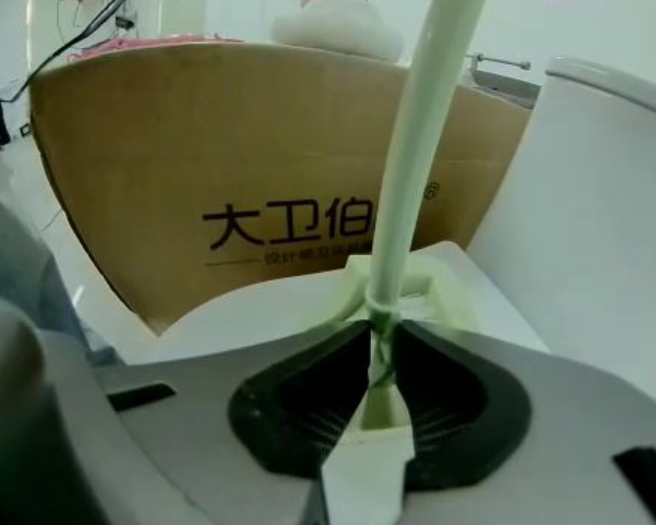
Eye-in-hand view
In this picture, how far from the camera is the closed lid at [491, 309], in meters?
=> About 0.235 m.
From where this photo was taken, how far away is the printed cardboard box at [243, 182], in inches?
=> About 11.5 in.
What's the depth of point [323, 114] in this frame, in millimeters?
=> About 244 mm.
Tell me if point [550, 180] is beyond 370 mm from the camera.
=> No.
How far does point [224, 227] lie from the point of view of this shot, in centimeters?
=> About 33.6 cm.
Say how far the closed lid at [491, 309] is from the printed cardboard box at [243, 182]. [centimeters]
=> About 35.9 cm.
